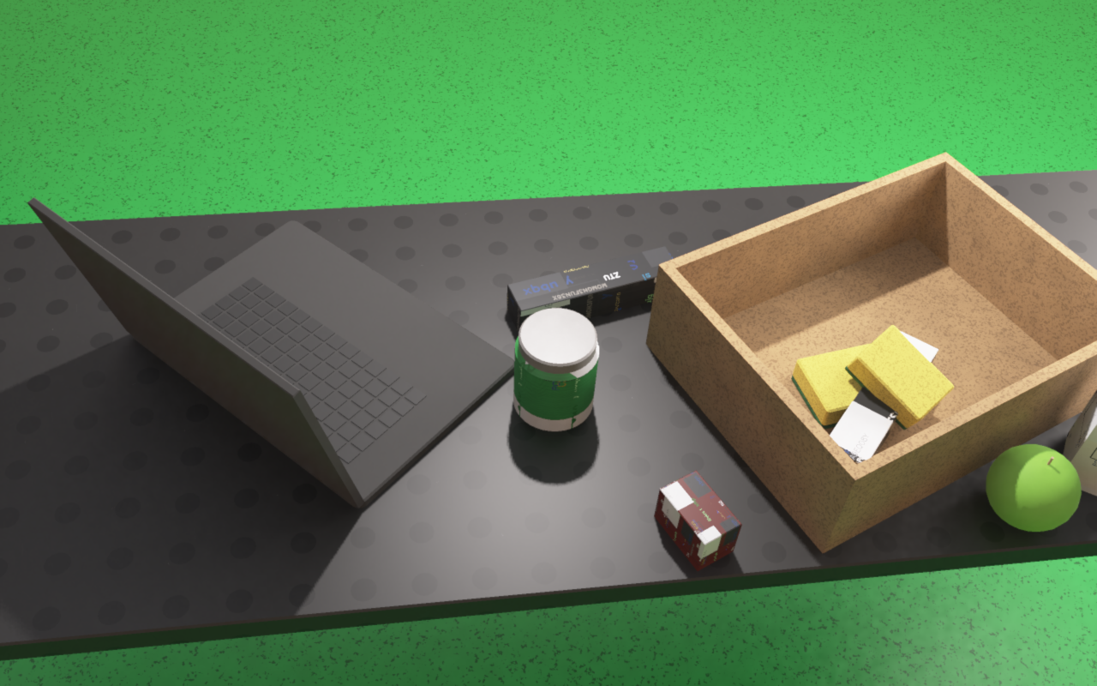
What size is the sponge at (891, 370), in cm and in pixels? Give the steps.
Physical span ≈ 8.6 cm
Endpoints: (868, 346), (930, 409)
Span in the image = √((930 - 868)² + (409 - 346)²) = 88 px
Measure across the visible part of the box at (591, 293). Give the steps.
Physical span ≈ 5.5 cm
Endpoints: (585, 266), (597, 314)
Span in the image = √((597 - 585)² + (314 - 266)²) = 49 px
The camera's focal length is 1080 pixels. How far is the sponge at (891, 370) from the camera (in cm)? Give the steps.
Distance = focal length × physical span / span in the image = 1080 × 8.6 / 88 = 105.5 cm
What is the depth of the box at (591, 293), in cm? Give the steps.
Distance = focal length × physical span / span in the image = 1080 × 5.5 / 49 = 121.2 cm
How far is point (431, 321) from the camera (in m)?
1.17
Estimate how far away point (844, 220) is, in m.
1.20
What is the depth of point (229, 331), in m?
1.15
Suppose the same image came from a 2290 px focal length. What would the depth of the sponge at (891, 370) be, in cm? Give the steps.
Distance = focal length × physical span / span in the image = 2290 × 8.6 / 88 = 223.8 cm
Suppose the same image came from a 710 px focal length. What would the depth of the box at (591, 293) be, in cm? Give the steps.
Distance = focal length × physical span / span in the image = 710 × 5.5 / 49 = 79.7 cm
